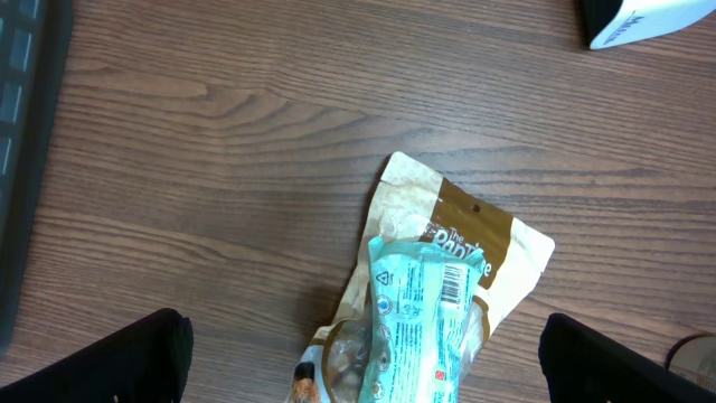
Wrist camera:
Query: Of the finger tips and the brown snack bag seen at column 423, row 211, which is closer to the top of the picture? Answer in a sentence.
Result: The brown snack bag seen at column 423, row 211 is nearer the top of the picture than the finger tips.
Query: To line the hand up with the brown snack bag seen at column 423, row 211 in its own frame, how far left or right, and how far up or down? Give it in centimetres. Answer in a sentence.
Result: Aligning the claw with the brown snack bag seen at column 423, row 211 in the tool frame takes 4.6 cm right and 4.9 cm down.
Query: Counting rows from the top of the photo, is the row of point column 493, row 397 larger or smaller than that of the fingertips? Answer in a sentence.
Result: The row number is larger for point column 493, row 397.
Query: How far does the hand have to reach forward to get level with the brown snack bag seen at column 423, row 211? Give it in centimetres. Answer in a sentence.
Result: For the fingertips to be even with the brown snack bag, the arm must advance 16.2 cm.
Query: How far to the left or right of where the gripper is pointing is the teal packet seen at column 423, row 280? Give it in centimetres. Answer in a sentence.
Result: Seen from the wrist camera, the teal packet seen at column 423, row 280 is offset from the fingertips by 4.3 cm right.
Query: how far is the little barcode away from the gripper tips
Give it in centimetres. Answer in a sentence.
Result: From the end effector fingertips to the little barcode it is 16.0 cm.
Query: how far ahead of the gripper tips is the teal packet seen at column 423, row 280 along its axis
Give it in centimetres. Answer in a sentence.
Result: The approach-axis offset between the TCP and the teal packet seen at column 423, row 280 is 12.5 cm.
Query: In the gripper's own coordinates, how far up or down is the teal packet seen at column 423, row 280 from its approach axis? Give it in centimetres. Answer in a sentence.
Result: In gripper coordinates, the vertical correction needed to align with the teal packet seen at column 423, row 280 is 8.2 cm down.
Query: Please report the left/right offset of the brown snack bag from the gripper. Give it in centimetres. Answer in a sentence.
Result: Compared with the fingertips, the brown snack bag sits off to the side by 4.6 cm right.
